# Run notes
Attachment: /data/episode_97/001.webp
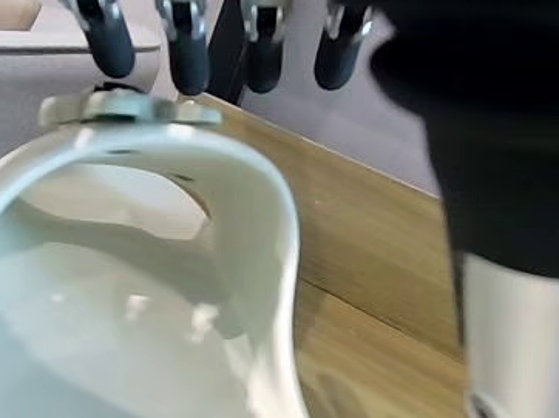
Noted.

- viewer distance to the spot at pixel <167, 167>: 0.169 meters
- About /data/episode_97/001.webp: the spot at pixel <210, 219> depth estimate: 0.209 meters
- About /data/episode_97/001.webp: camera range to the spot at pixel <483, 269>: 0.077 meters
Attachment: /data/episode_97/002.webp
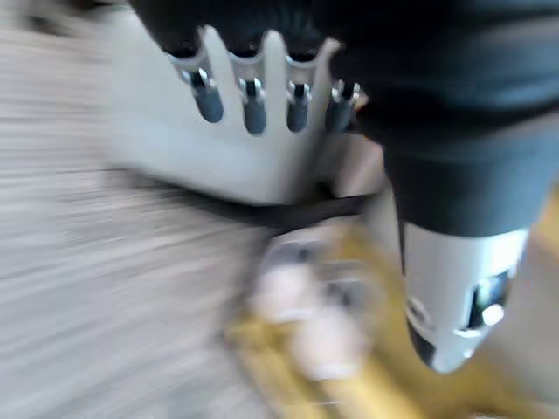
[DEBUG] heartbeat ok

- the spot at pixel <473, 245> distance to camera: 0.090 meters
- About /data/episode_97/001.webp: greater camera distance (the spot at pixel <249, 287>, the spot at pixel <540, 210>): The spot at pixel <249, 287>
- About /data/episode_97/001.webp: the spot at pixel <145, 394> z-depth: 0.152 meters
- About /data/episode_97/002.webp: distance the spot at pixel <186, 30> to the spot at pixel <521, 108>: 0.103 meters
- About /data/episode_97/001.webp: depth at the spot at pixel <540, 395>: 0.081 meters
